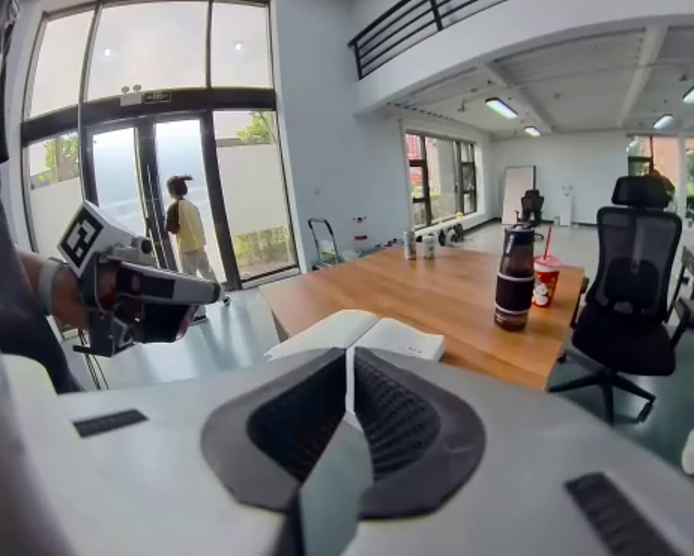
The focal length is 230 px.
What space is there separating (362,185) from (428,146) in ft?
8.291

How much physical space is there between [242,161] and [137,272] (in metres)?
3.159

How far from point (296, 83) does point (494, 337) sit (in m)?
3.590

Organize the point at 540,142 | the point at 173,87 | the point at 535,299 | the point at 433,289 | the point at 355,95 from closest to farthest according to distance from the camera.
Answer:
1. the point at 535,299
2. the point at 433,289
3. the point at 173,87
4. the point at 355,95
5. the point at 540,142

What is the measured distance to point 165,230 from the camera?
2.352m

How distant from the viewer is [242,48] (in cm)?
206.5

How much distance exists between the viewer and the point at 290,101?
2.470 m

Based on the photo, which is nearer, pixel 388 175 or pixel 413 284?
pixel 413 284

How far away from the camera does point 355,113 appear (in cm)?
295.8

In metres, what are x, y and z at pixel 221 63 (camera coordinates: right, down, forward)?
(-1.753, -2.831, 2.011)

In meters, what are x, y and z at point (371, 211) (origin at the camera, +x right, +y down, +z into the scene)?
(0.414, -1.101, 3.621)

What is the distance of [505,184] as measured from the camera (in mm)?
5339

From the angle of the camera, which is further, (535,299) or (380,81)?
(380,81)

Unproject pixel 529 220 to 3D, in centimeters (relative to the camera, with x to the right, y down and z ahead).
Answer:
(390.6, -109.9, 395.1)

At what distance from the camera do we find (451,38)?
140.4 centimetres

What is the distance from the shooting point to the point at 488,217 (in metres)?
5.955

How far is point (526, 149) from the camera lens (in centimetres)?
449.4

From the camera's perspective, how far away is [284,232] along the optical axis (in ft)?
10.700

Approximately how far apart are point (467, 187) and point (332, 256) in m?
5.075

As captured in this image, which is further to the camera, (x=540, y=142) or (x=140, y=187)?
(x=540, y=142)

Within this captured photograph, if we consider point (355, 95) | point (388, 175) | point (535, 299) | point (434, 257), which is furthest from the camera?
point (388, 175)

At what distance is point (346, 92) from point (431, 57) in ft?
5.175

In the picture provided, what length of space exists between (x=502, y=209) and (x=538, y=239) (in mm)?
2289
